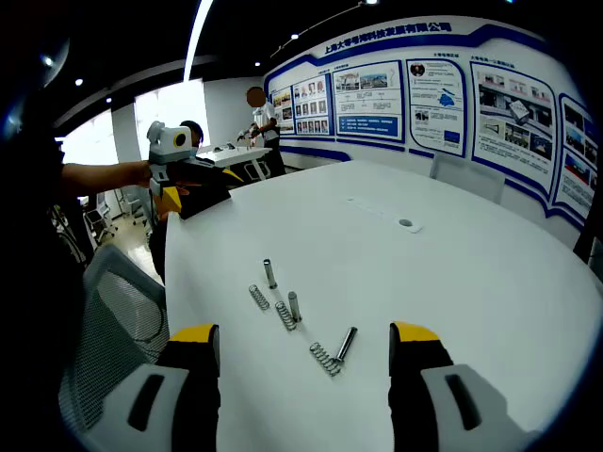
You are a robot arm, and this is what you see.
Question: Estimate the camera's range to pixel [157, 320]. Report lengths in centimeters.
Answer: Roughly 28.3 cm.

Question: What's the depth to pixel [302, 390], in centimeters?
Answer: Maybe 18.3 cm.

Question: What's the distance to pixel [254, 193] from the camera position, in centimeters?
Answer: Approximately 79.4 cm.

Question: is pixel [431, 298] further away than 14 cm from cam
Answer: Yes.

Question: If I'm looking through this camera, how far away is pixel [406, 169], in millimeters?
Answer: 2107 mm from the camera.

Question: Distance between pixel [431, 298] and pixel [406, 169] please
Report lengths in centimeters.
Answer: Just about 227.6 cm.

